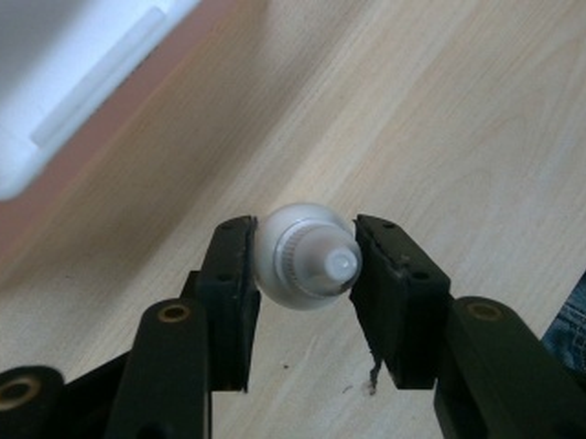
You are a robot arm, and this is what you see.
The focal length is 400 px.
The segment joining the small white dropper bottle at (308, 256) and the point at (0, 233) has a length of 4.3 in.
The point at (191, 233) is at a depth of 6.1 in.
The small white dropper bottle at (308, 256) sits 3.2 in from the camera.
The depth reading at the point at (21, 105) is 2.1 in.
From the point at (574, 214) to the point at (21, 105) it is 8.0 in.
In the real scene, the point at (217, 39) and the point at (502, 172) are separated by 5.2 in, point to point.
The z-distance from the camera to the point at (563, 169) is 7.0 in.
